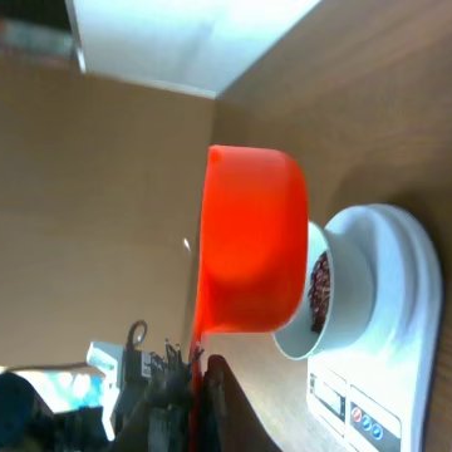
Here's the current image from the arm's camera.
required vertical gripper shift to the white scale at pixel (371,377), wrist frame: down: 185 mm
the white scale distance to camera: 339 mm
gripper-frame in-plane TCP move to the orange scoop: right: 13 mm, up: 29 mm
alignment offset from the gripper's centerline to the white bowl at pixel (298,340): right: 89 mm, down: 185 mm
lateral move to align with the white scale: right: 141 mm
